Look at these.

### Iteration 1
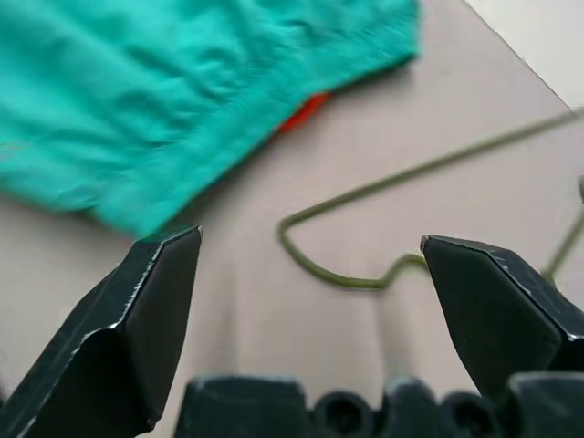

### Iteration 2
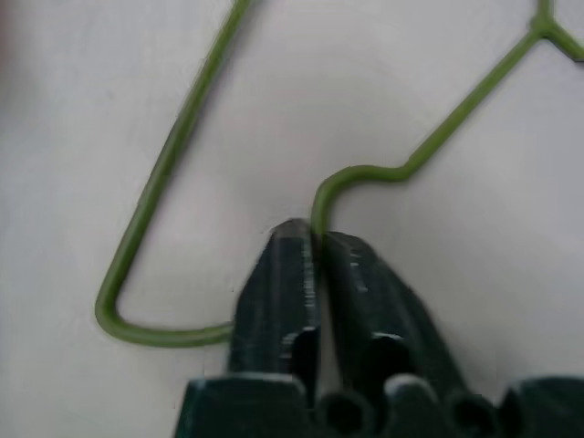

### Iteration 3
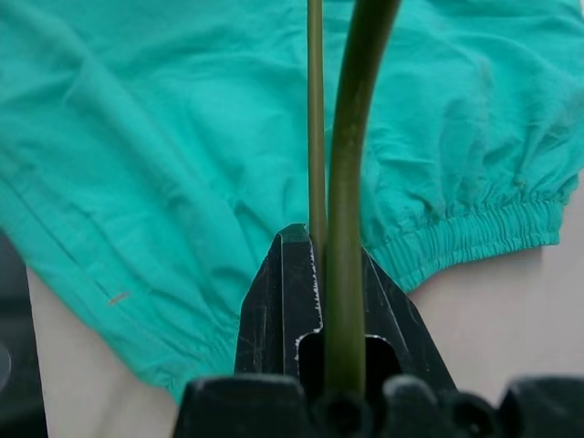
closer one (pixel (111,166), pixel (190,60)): pixel (111,166)
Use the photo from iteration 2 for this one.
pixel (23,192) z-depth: 9.5 centimetres
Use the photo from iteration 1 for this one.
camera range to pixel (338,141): 20.3 centimetres
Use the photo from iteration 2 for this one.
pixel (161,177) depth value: 9.9 centimetres
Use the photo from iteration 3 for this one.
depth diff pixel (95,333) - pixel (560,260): -3.7 centimetres
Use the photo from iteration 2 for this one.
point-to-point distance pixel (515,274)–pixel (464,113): 5.1 centimetres
